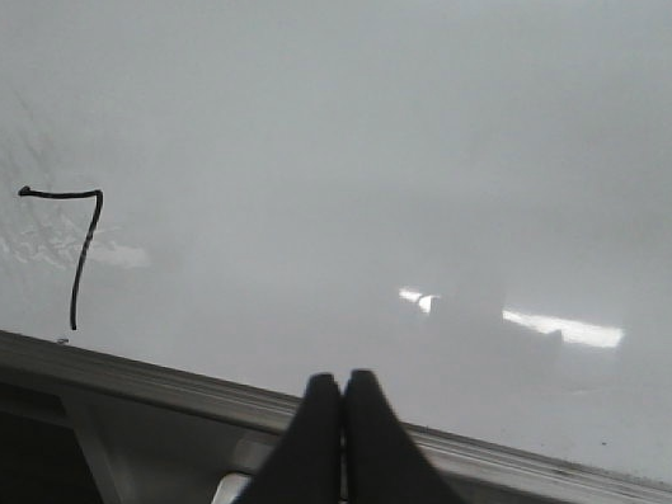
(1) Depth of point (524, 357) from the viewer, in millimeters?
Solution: 283 millimeters
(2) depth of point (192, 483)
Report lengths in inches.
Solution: 18.1 inches
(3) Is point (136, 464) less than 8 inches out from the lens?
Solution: No
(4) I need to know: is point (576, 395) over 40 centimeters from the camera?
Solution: No
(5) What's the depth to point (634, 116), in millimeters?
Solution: 272 millimeters
